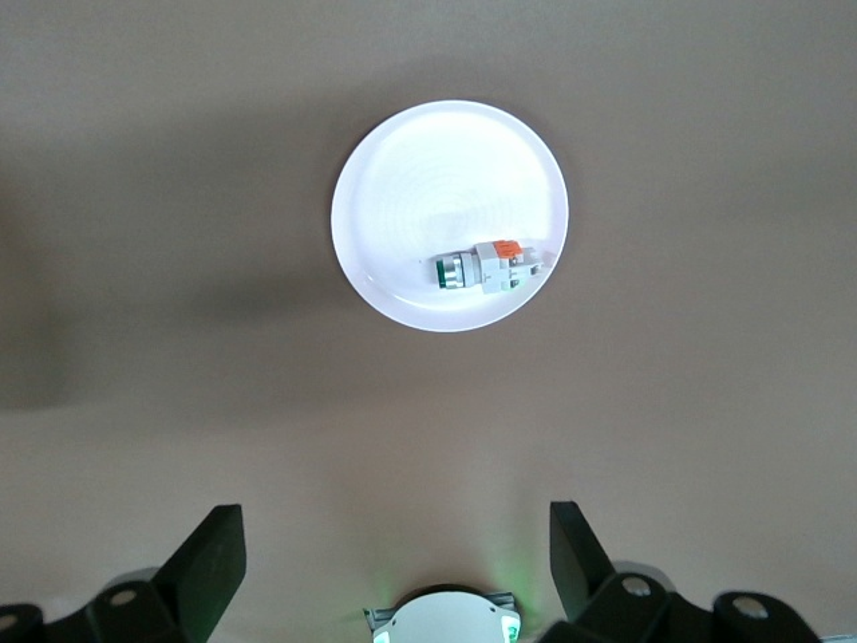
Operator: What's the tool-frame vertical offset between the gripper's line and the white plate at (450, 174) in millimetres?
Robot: up: 146 millimetres
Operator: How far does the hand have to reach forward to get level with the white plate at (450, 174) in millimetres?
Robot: 253 millimetres
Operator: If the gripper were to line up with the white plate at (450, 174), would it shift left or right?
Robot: right
